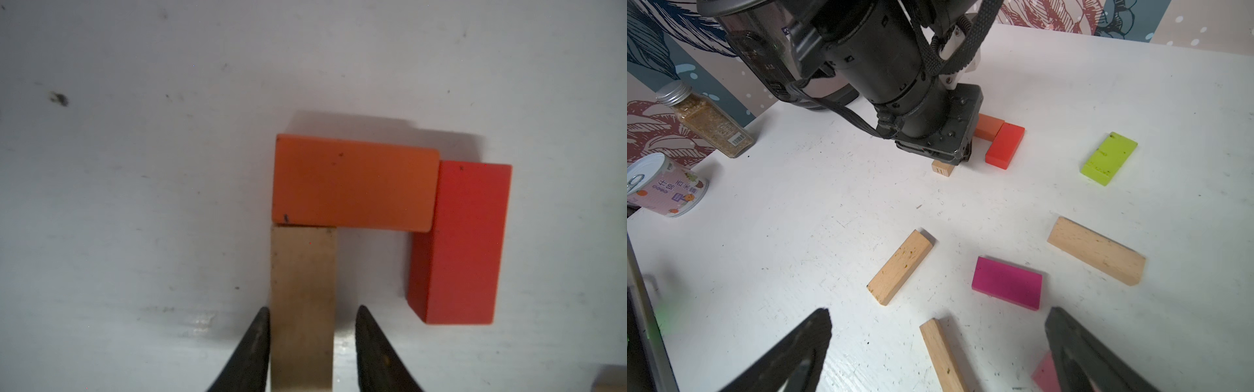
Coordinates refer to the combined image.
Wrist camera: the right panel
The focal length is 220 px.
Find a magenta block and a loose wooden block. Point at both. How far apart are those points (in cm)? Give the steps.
Magenta block: at (1007, 281), depth ≈ 20.6 cm
Loose wooden block: at (942, 353), depth ≈ 17.9 cm
Offset across the image ≈ 7.6 cm
Depth offset = 20.6 − 17.9 = 2.7 cm
Distance = √(offset across the image² + depth offset²) = √(7.6² + 2.7²) = 8.1 cm
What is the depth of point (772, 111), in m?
0.462
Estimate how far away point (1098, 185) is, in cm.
25.1
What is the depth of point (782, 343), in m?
0.072
